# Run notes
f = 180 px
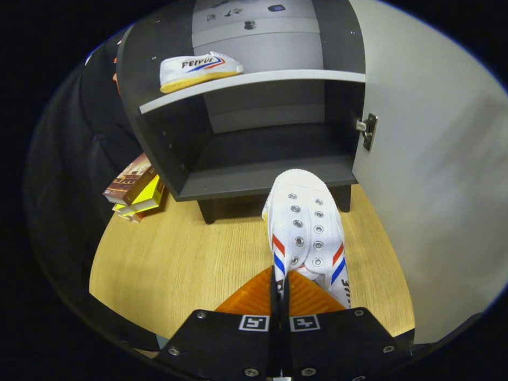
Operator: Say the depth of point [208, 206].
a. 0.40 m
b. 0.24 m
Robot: a
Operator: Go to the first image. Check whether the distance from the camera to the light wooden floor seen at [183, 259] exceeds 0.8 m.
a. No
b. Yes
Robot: a
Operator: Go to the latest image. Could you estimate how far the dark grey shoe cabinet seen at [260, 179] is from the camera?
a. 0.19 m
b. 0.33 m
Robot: b
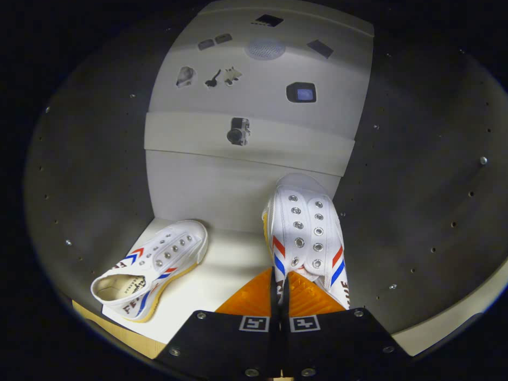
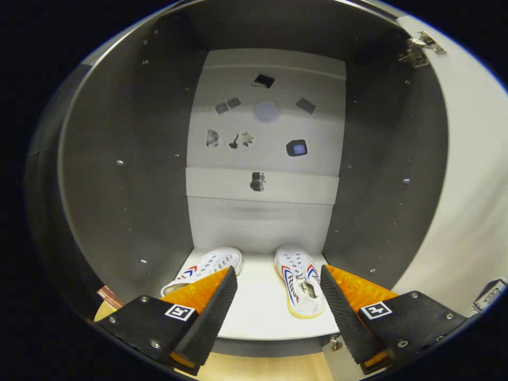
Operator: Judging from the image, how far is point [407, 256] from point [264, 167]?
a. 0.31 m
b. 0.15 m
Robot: a
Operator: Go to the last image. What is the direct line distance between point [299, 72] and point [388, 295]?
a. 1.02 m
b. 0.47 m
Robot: b
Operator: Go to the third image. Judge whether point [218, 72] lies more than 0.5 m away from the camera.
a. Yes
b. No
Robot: b
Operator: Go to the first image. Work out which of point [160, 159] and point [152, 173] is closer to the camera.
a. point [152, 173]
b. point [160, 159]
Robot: b
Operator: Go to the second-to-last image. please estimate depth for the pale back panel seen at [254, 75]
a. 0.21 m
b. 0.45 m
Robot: a
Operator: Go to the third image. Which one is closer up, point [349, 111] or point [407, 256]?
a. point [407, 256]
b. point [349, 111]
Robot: a
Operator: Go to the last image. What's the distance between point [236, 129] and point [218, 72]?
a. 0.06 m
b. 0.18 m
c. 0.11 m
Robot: b
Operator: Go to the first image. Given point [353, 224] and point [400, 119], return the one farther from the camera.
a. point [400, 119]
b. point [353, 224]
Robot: b
